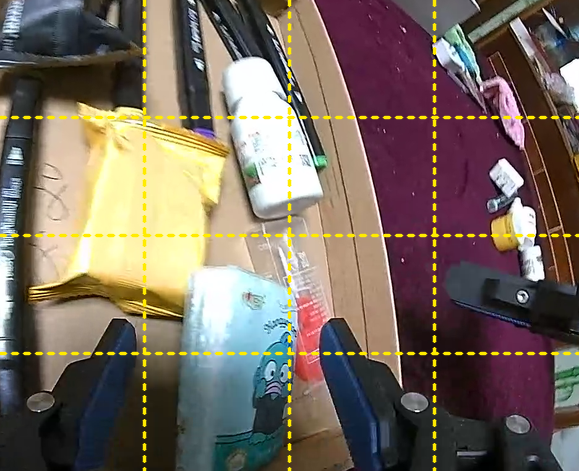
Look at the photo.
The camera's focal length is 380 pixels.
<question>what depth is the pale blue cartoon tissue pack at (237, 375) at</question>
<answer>Around 111mm</answer>
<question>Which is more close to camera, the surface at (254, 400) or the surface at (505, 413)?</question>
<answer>The surface at (254, 400)</answer>
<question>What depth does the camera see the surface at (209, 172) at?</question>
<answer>Around 155mm</answer>
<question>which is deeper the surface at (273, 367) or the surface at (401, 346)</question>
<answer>The surface at (401, 346)</answer>
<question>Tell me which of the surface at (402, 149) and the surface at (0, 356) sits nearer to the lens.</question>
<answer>The surface at (0, 356)</answer>
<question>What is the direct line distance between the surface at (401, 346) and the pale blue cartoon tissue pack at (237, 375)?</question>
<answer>Around 161mm</answer>
